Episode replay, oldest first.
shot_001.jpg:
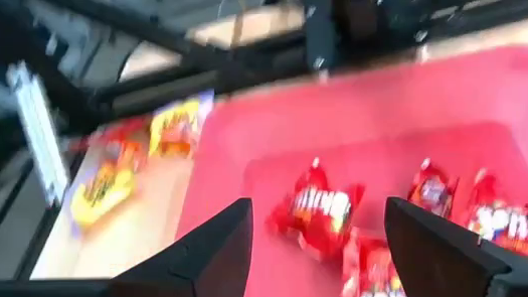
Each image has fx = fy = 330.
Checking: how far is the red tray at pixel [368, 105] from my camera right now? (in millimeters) 265 mm
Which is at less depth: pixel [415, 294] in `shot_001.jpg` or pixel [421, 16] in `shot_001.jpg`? pixel [415, 294] in `shot_001.jpg`
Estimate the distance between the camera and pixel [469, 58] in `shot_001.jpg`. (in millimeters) 224 mm
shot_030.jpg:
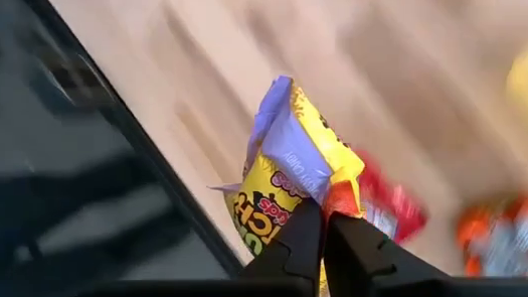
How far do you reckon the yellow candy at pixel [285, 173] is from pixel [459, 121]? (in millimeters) 181 mm
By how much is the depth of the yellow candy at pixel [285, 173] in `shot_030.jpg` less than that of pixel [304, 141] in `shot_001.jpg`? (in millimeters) 195 mm
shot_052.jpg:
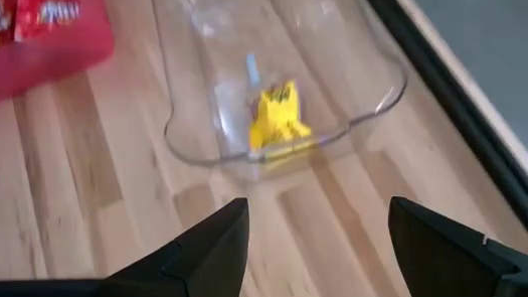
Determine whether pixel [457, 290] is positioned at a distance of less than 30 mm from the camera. no
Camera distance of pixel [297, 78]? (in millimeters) 345 mm
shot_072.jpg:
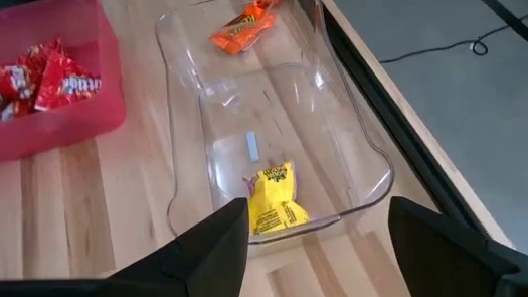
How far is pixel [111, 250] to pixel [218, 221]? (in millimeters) 306 mm
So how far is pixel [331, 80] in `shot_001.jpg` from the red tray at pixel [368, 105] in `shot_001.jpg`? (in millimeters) 39 mm
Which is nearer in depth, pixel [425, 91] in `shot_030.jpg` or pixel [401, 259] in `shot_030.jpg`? pixel [401, 259] in `shot_030.jpg`
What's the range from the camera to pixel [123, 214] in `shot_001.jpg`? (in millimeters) 340 mm
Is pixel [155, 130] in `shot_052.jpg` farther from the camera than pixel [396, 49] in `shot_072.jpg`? no
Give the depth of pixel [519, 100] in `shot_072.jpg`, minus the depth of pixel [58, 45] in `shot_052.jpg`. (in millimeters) 975 mm
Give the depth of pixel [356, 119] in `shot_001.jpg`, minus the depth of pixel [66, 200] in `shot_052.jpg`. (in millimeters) -65 mm
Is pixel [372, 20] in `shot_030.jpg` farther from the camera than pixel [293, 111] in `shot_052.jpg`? no
